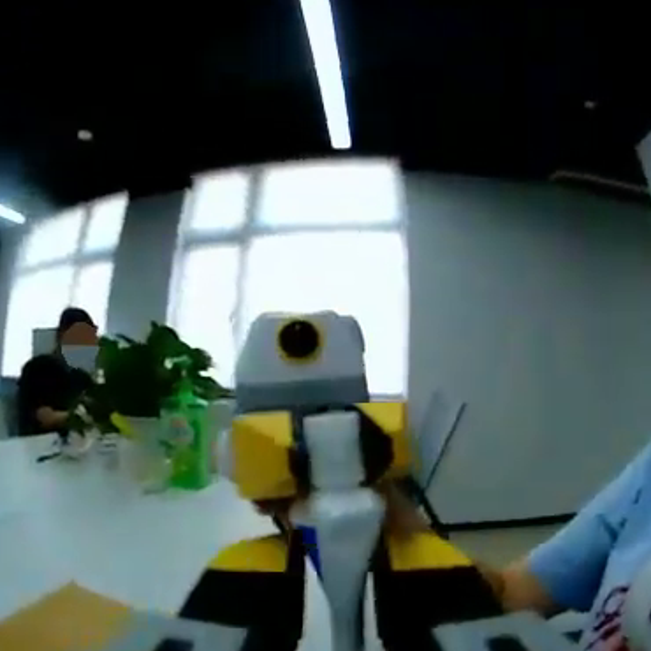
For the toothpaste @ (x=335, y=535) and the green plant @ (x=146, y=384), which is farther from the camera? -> The green plant
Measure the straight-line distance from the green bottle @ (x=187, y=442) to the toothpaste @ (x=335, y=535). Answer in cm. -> 65 cm
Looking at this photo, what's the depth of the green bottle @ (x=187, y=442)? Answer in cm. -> 66 cm
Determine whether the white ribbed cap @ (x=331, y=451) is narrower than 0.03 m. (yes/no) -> Yes
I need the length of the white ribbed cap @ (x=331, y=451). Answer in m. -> 0.02 m
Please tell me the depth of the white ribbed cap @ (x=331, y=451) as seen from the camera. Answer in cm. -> 9 cm
